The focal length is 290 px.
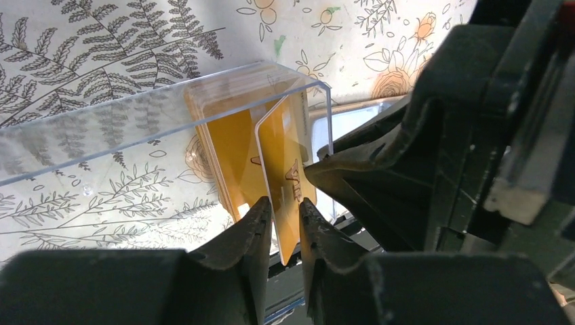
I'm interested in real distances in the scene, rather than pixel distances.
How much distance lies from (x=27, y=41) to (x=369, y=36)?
19.2 centimetres

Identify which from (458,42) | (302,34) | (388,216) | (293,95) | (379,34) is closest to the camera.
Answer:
(458,42)

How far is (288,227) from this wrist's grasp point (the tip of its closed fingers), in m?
0.018

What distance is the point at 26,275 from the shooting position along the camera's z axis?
0.032m

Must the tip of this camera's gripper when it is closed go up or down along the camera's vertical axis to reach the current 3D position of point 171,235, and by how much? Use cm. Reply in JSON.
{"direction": "down", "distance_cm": 3.2}

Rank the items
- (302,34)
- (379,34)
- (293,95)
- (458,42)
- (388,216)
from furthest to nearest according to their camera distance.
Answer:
1. (379,34)
2. (302,34)
3. (293,95)
4. (388,216)
5. (458,42)

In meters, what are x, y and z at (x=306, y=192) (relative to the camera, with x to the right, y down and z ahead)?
(0.010, 0.016, 0.170)

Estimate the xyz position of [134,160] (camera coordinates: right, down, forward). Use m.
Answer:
(-0.092, -0.003, 0.173)

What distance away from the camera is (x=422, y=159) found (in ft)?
0.295

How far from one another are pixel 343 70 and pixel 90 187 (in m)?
0.179

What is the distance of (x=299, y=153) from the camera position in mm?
160

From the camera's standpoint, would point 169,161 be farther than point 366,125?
Yes

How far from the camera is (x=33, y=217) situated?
0.532 ft

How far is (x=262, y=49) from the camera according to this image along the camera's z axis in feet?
0.576

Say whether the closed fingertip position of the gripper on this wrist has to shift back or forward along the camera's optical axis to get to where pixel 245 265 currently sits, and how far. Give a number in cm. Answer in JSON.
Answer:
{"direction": "back", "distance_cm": 8.4}

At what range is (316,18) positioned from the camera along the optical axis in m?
0.181

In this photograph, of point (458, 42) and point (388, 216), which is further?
point (388, 216)

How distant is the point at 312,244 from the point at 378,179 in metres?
0.046

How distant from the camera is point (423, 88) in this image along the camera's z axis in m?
0.062

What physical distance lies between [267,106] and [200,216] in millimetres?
111

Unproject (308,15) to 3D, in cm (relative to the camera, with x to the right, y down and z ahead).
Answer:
(1.2, -9.2, 17.8)

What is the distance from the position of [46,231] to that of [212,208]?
97 millimetres

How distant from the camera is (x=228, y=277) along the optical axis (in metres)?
0.047

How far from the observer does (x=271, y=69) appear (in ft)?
0.557

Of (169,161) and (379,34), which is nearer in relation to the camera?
(169,161)

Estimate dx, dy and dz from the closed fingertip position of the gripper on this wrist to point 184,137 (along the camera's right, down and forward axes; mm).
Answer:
(-62, -36, 31)

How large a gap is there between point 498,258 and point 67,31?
176mm
